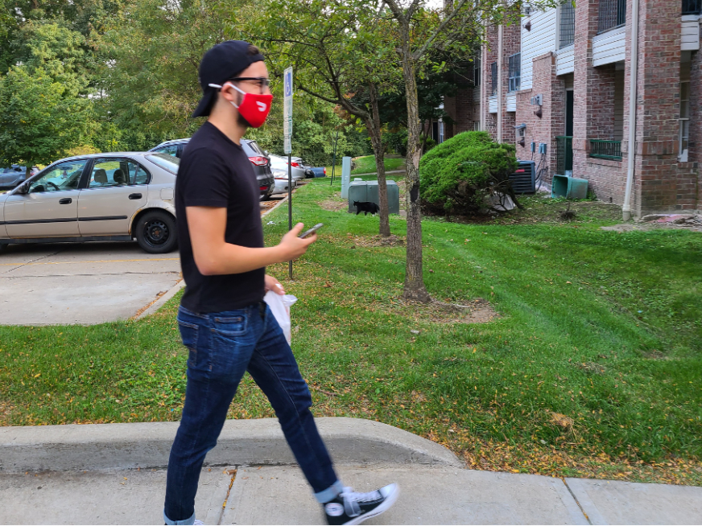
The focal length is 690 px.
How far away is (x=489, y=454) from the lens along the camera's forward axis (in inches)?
155

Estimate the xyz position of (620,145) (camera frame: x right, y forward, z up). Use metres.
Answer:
(6.33, 16.17, 2.77)

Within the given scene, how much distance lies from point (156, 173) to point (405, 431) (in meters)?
7.95

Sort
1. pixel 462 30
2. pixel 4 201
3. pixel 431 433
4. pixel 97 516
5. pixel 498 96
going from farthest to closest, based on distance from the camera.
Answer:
pixel 498 96 → pixel 4 201 → pixel 462 30 → pixel 431 433 → pixel 97 516

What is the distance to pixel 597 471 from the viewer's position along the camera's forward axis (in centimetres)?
378

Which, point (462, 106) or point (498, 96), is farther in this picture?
point (462, 106)

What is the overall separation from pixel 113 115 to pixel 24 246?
21604mm

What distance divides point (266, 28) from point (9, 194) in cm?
548

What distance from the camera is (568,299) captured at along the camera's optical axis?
762cm

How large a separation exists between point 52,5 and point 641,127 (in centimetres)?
3912

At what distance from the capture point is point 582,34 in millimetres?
17408

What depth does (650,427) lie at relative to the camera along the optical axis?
13.7ft

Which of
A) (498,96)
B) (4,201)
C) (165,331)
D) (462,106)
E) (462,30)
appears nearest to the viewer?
(165,331)

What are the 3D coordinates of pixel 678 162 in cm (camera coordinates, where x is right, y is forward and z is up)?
(658, 1385, 203)

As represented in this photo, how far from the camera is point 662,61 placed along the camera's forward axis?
533 inches

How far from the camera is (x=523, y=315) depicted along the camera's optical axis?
22.3 feet

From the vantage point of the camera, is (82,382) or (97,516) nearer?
(97,516)

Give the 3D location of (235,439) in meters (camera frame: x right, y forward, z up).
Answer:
(-0.64, 3.84, -0.98)

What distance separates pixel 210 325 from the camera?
8.86 feet

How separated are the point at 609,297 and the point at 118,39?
22.8 metres

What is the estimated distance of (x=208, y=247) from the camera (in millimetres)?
2532

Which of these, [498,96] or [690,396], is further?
[498,96]

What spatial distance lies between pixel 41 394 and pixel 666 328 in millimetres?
5685
